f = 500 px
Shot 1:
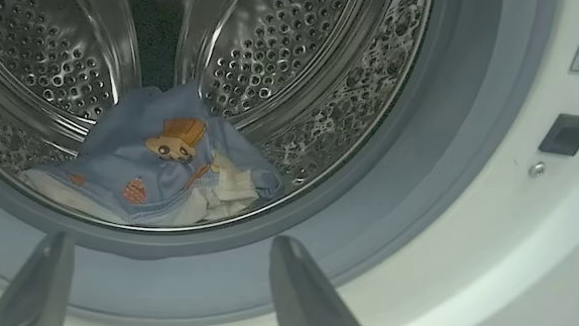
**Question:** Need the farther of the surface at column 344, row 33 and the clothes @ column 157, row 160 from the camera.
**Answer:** the surface at column 344, row 33

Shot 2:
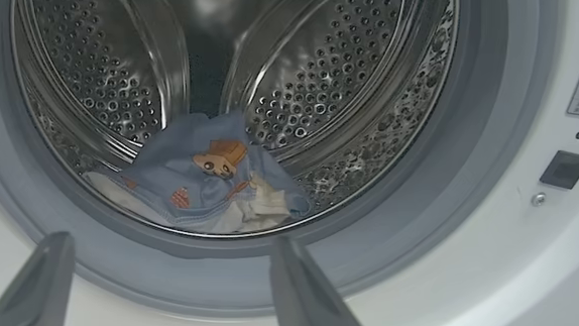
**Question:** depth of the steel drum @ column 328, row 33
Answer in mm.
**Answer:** 661 mm

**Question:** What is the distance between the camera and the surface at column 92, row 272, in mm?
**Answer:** 334 mm

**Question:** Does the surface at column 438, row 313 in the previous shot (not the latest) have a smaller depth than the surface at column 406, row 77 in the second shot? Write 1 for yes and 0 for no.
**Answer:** 1

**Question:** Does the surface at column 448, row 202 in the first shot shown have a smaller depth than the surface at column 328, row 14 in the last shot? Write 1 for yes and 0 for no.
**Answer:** 1

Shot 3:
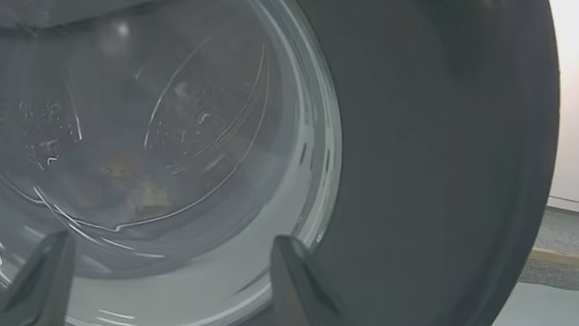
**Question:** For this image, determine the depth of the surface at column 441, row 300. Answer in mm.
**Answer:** 298 mm

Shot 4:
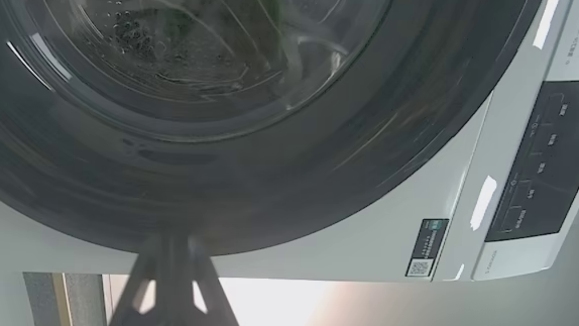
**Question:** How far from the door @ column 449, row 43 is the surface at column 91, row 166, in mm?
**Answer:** 291 mm

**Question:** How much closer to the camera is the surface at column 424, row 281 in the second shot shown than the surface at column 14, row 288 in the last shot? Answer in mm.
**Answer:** 787 mm

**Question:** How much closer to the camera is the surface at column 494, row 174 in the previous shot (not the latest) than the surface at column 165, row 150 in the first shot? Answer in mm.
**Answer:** 134 mm

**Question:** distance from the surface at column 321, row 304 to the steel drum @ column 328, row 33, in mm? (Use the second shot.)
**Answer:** 609 mm

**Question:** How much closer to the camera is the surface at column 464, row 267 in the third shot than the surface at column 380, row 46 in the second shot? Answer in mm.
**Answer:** 384 mm

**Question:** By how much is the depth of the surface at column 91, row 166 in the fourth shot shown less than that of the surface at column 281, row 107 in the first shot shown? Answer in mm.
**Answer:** 253 mm

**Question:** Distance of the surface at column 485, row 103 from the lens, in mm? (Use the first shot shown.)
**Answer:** 270 mm

